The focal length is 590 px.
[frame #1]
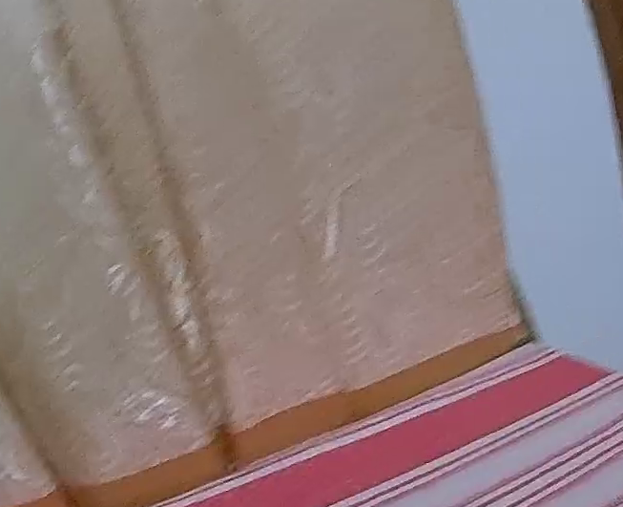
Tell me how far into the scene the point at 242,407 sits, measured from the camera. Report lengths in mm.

358 millimeters

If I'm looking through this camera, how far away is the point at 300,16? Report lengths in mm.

326 millimeters

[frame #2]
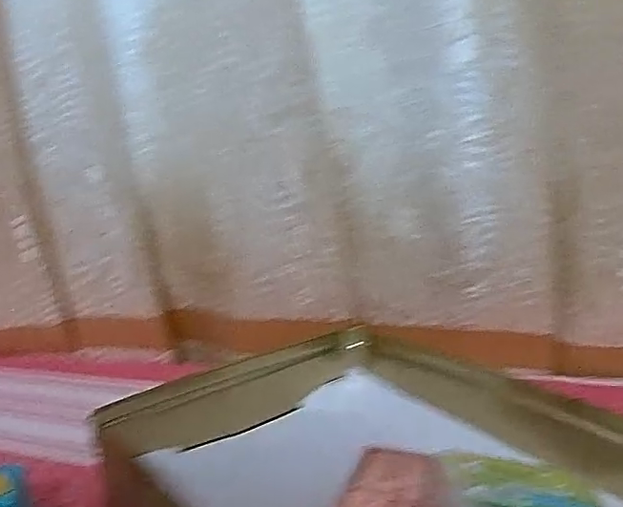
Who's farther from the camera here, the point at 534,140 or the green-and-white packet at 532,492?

the point at 534,140

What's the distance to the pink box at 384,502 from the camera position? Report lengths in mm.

246 millimeters

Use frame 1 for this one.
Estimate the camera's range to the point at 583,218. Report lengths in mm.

575 millimeters

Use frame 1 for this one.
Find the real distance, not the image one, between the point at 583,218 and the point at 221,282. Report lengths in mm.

423 millimeters

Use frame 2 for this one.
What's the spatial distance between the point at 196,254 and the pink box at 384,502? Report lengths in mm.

279 millimeters

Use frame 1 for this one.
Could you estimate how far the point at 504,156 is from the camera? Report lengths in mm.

528 millimeters

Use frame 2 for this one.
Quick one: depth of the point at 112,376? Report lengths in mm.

444 millimeters

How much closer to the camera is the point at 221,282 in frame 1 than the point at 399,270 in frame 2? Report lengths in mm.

115 millimeters

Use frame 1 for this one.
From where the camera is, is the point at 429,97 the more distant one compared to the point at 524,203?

no

